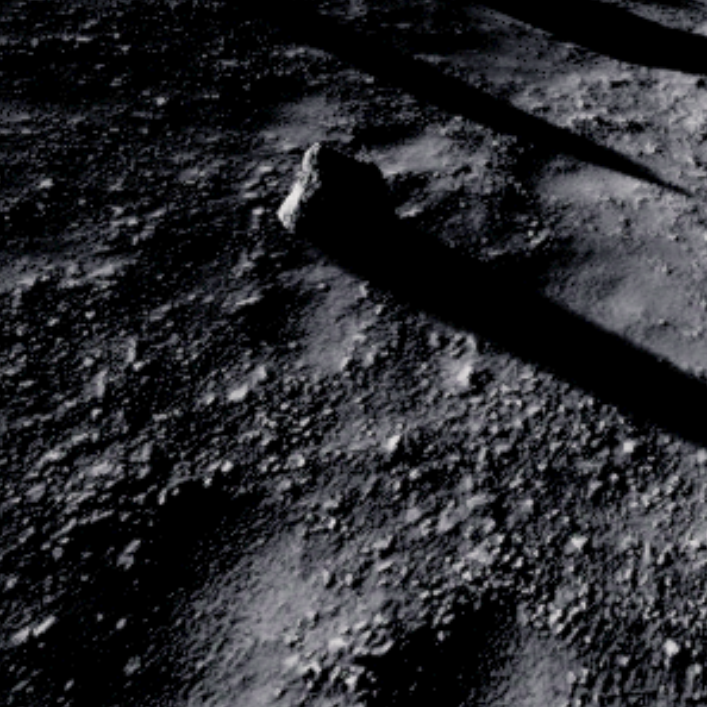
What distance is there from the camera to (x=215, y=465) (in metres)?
3.34

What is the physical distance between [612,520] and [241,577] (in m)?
1.50

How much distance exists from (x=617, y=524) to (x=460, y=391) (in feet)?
3.17

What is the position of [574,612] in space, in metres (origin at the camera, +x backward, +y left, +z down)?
(-2.89, -0.85, 0.96)

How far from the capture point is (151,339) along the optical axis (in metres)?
3.85

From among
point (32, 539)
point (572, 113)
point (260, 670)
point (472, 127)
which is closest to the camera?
point (260, 670)

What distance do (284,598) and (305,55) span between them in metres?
5.17

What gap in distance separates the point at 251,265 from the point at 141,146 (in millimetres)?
1393

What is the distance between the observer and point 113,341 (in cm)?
380

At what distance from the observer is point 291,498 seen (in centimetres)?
323

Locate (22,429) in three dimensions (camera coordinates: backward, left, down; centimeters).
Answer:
(-337, 127, 27)

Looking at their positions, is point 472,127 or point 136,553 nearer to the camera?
point 136,553

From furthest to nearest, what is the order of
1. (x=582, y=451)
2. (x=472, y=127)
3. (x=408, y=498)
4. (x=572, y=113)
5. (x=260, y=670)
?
(x=572, y=113)
(x=472, y=127)
(x=582, y=451)
(x=408, y=498)
(x=260, y=670)

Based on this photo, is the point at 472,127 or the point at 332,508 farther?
the point at 472,127

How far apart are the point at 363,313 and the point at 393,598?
1631 mm

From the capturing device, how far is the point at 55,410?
347 centimetres

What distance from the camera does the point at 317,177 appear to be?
4.31 m

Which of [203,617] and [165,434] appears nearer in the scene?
[203,617]

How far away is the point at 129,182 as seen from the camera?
15.8 feet

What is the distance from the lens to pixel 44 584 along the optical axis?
2.91 metres

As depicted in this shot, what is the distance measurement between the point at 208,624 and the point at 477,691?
94cm

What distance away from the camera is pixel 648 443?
11.6 feet

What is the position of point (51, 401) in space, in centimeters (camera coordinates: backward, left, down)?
(-350, 122, 17)
